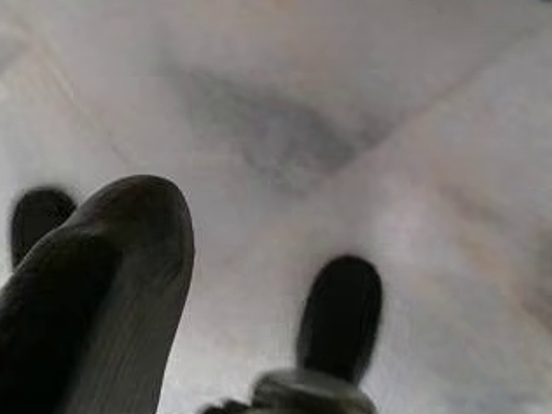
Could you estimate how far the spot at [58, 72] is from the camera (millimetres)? approx. 683 millimetres
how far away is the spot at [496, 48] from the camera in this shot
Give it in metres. approx. 0.640 metres
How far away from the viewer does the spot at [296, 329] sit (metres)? approx. 0.673 metres
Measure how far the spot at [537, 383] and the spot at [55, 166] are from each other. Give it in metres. approx. 0.499 metres
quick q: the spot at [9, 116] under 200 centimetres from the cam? yep
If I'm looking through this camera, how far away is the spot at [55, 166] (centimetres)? approx. 68.7 centimetres
